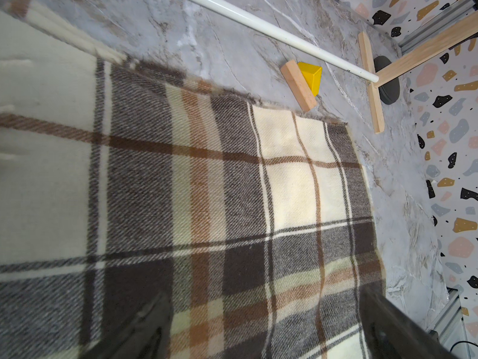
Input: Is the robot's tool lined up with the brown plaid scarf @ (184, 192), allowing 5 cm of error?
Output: No.
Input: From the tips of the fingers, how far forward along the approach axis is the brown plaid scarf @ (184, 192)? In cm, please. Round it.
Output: 9 cm.
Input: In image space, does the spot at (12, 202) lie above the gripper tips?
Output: Yes.
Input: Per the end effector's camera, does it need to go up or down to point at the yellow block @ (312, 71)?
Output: Up.
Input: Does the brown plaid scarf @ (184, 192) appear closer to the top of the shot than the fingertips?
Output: Yes.
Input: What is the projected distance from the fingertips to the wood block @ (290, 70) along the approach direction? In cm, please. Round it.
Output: 27 cm.
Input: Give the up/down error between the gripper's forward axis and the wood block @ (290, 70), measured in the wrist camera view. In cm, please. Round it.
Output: Up by 10 cm.
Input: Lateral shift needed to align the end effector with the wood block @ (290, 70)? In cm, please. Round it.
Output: Right by 4 cm.
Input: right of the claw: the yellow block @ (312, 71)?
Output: Yes.
